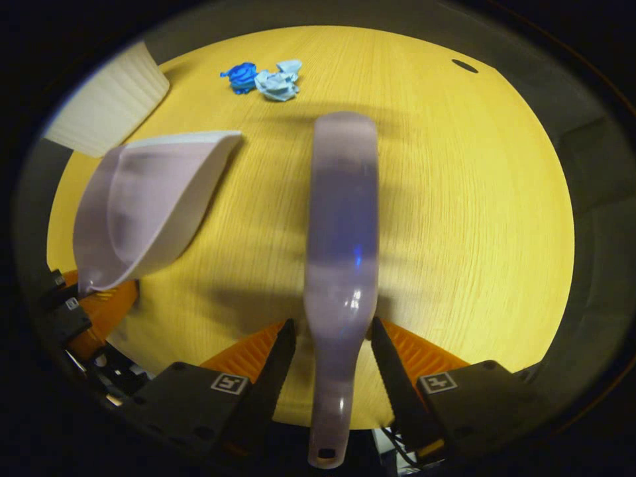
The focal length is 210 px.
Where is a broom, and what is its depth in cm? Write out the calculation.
Position in the image: (341, 218)
Edges: (304, 288), (376, 292)
Apparent size = √((376 − 304)² + (292 − 288)²) = 72 px
Actual size ≈ 3.9 cm
Distance = focal length × actual size ÷ apparent size = 210 × 3.9 ÷ 72 = 11.4 cm
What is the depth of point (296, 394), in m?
0.139
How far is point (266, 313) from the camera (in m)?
0.145
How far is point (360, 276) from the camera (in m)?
0.107
